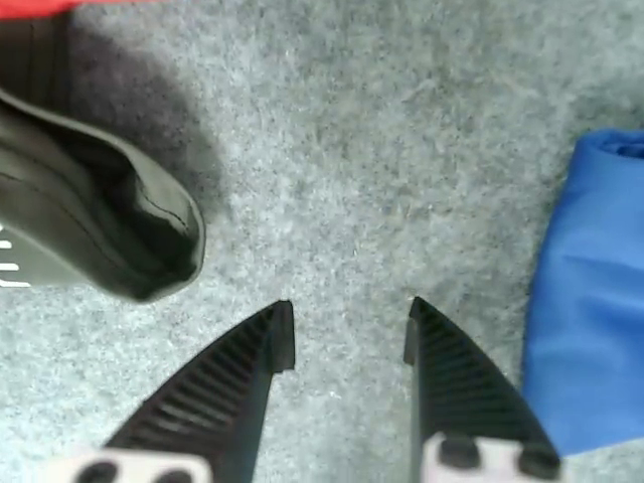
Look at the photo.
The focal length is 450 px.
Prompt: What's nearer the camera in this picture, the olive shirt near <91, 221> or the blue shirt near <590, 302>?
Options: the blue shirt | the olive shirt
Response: the olive shirt

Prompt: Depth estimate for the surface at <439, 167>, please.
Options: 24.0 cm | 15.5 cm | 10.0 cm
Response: 15.5 cm

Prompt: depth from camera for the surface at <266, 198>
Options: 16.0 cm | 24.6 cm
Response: 16.0 cm

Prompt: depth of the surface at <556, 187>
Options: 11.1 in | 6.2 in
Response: 6.2 in

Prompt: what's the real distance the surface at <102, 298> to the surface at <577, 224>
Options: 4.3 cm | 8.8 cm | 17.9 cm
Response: 17.9 cm

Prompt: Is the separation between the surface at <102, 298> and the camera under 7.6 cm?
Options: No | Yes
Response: No

